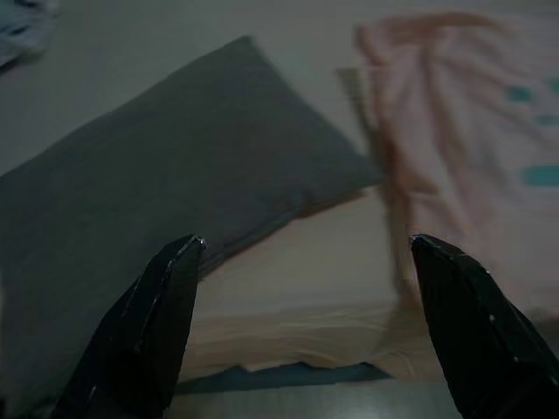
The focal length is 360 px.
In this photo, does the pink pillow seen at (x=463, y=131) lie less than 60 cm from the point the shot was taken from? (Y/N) Y
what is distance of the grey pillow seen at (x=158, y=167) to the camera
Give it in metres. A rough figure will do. 0.36 m from the camera.
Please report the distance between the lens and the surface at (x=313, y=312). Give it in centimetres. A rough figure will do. About 38 cm.
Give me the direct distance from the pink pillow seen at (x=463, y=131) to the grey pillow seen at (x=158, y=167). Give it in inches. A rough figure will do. Looks like 13 in.
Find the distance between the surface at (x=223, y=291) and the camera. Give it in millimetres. Approximately 391 mm.
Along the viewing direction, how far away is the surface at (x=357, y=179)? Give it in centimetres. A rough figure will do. Somewhere near 39 cm.
